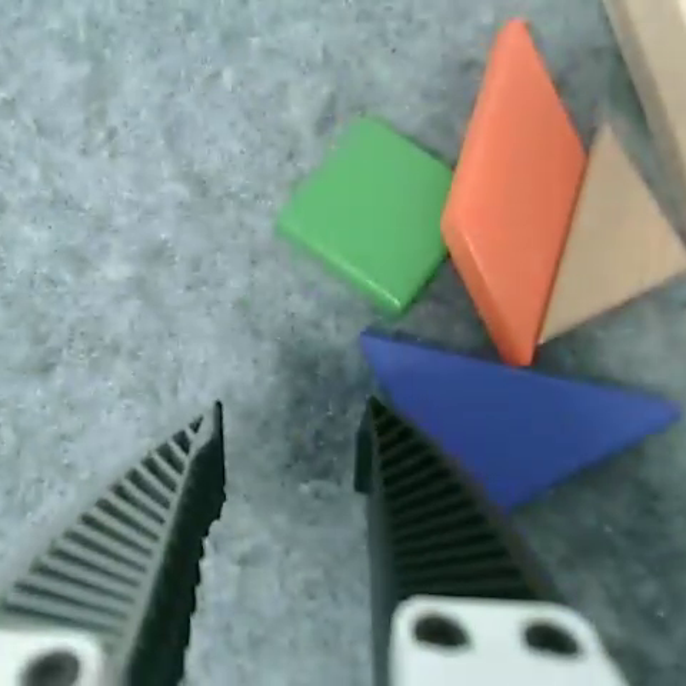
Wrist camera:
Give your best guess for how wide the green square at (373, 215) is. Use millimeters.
I'd put it at 32mm.
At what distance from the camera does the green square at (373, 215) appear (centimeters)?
13.2cm or so.
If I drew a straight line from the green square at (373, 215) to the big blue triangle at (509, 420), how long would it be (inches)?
Estimated: 1.9in.
